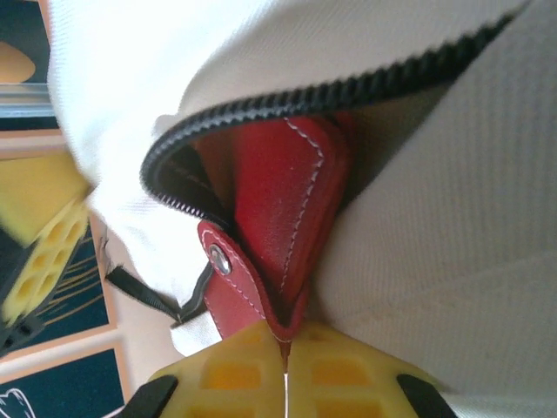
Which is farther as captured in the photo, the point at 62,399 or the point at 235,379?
the point at 62,399

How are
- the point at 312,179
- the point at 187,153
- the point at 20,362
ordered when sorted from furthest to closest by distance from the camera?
the point at 20,362, the point at 187,153, the point at 312,179

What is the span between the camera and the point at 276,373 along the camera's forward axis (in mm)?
64

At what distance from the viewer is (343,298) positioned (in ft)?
0.25

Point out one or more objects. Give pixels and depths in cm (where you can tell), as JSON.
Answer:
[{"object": "black strap", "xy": [144, 292]}, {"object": "school supplies", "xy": [274, 200], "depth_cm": 6.9}]

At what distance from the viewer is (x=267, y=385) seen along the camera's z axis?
2.38 inches

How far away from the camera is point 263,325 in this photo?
0.278ft

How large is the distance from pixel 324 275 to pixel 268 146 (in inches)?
1.24

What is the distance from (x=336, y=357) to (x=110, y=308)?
2.065 feet

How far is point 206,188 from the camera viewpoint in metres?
0.09

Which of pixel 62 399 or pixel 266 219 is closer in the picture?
pixel 266 219

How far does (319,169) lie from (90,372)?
2.219 ft

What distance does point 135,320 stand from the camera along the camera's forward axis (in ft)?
2.02

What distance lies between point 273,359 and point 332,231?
0.093ft

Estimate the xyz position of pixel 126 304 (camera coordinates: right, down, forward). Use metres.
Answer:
(-0.271, 0.164, 0.612)

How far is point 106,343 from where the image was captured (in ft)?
1.95

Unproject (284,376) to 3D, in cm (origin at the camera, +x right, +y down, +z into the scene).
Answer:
(0.1, 3.0, 6.3)

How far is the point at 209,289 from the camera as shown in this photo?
13.3cm
